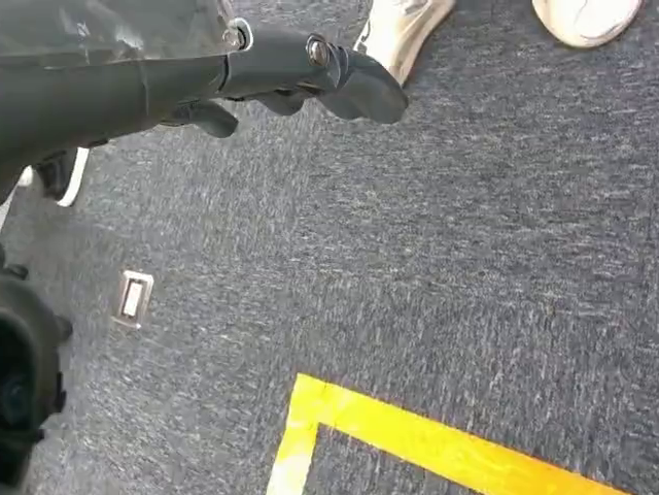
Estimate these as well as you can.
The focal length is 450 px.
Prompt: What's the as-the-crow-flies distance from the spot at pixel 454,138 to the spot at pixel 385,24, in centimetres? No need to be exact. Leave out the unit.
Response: 23

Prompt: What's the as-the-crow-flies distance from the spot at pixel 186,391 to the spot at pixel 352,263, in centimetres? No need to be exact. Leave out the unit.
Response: 44

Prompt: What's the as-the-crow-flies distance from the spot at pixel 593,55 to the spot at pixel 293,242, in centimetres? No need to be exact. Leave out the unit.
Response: 54

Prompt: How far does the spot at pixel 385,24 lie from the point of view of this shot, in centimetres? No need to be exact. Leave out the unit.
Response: 77

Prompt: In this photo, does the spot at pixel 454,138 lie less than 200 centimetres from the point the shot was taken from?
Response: yes

